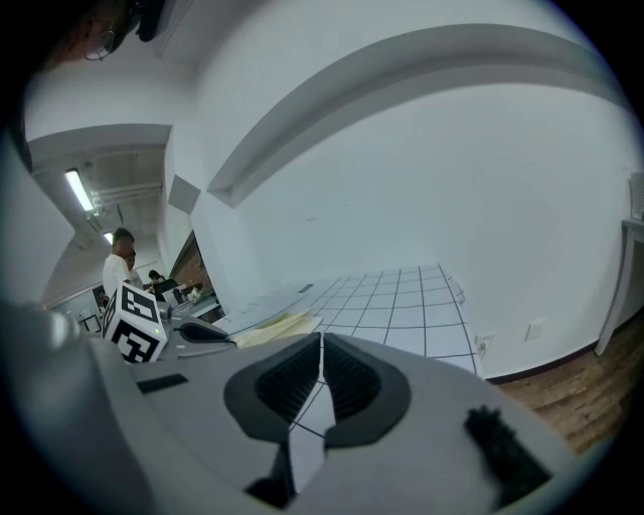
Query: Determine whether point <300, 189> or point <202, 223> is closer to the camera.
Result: Point <300, 189>
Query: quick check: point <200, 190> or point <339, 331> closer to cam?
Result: Point <339, 331>
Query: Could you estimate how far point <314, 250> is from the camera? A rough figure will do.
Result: 0.70 m
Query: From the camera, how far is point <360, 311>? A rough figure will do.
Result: 0.36 m
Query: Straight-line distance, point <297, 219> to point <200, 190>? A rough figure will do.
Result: 0.70 m
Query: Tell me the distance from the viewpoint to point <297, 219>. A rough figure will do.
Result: 0.69 m
